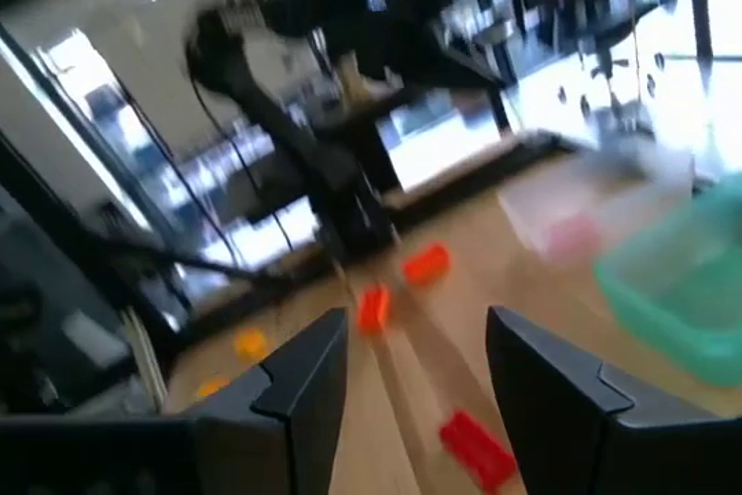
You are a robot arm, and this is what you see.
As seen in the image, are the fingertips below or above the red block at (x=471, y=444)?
above

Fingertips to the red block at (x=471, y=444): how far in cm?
28.9 centimeters

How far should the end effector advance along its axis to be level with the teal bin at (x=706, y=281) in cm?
28.1 centimeters

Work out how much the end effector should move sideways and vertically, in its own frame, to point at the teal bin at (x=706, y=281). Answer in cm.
29.3 centimeters to the right and 11.7 centimeters down

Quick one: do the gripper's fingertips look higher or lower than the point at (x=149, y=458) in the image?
higher

